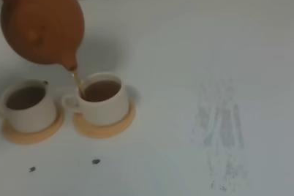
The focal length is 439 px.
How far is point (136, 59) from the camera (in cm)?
59.0
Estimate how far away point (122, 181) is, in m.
0.46
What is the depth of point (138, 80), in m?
0.56
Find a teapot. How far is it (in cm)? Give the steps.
Position in the image: (42, 19)
Endpoints: (1, 25), (84, 25)
Apparent span = 84 - 1 = 83 px
Real span: about 7.8 cm
Distance from the camera = focal length * real span / apparent span = 439 * 7.8 / 83 = 41.3 cm
